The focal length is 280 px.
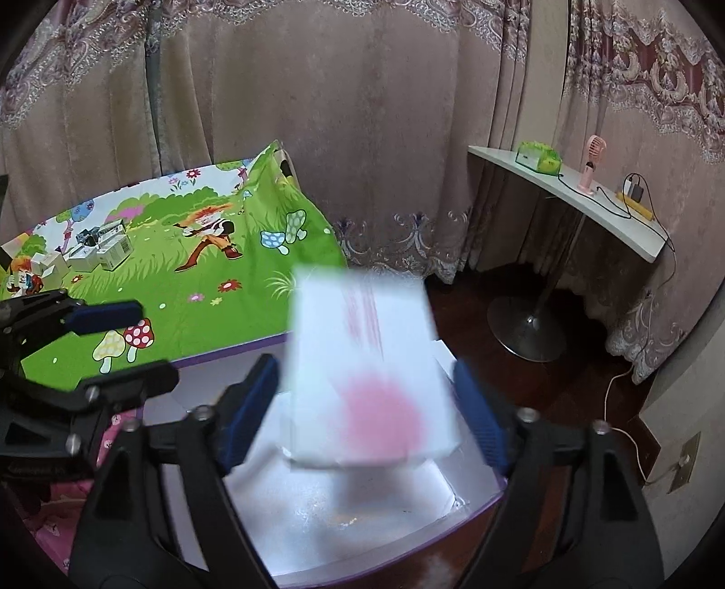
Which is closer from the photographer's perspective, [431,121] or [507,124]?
[431,121]

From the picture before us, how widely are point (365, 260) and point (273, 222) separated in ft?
1.83

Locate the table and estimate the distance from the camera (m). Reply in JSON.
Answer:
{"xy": [204, 290], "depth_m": 0.349}

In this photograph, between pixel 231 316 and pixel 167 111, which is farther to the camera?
pixel 167 111

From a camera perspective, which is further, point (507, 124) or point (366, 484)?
point (507, 124)

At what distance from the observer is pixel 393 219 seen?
35.87 inches

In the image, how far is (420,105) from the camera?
2.192ft

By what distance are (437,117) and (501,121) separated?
0.971ft

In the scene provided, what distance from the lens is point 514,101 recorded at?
73.4 cm

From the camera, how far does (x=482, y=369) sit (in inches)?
39.85

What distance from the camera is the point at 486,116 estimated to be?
2.457 feet

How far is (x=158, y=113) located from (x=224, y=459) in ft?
2.79

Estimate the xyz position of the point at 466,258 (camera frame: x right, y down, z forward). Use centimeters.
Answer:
(46.8, -12.4, 123.2)

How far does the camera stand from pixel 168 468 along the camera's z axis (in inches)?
8.03

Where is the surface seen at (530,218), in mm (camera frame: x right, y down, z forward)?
(843, -337, 1216)

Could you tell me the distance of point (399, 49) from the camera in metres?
0.54

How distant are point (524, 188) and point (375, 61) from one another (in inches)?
33.91

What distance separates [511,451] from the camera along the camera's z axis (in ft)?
0.21
